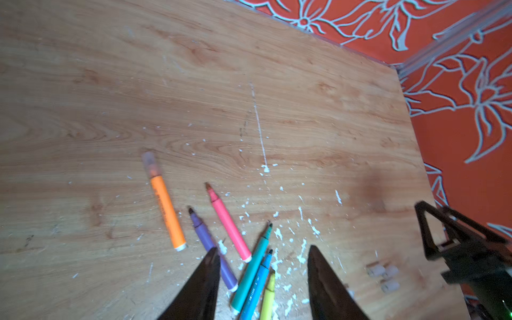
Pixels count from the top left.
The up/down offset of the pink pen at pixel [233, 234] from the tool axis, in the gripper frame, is 5.3 inches down.
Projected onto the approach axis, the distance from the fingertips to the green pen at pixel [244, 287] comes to 3.5 inches.
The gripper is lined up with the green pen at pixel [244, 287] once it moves 0.8 inches to the left and 7.3 inches down.
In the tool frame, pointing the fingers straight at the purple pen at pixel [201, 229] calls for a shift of 3.2 inches to the left and 4.6 inches down.
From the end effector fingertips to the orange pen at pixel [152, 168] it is 8.8 inches.
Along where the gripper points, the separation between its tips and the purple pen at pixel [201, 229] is 4.8 inches.
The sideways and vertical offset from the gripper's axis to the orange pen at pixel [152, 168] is 5.9 inches to the left and 1.7 inches down.
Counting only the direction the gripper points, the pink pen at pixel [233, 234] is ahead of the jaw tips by 5.2 inches.
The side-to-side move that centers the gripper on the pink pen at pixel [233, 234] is 1.5 inches to the left.
